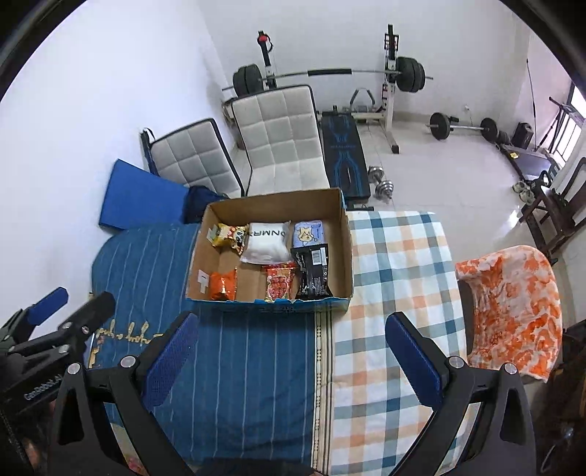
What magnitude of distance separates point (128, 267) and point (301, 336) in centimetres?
64.4

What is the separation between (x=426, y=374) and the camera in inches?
2.88

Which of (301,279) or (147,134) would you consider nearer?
(301,279)

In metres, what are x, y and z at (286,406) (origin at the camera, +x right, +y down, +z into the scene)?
(-0.015, 0.363, 0.431)

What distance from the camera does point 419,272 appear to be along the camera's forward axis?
521 millimetres

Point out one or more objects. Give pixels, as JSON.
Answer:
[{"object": "orange flowered cloth", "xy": [513, 311]}]

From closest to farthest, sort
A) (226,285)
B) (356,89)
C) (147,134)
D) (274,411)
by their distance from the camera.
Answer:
(274,411), (226,285), (147,134), (356,89)

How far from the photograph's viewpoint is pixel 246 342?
0.518 metres

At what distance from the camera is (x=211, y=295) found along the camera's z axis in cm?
55.9

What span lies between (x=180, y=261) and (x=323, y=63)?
2.073m

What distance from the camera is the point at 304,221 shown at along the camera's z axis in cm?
65.3

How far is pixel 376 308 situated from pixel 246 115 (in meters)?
1.060

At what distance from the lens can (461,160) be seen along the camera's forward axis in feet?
5.494

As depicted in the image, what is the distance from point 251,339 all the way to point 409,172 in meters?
1.819

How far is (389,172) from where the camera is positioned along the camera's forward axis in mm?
1685

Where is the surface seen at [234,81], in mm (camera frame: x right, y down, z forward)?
(-494, -1435, 1464)

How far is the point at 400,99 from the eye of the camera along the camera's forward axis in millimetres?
1823

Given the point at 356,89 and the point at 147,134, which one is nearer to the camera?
the point at 147,134
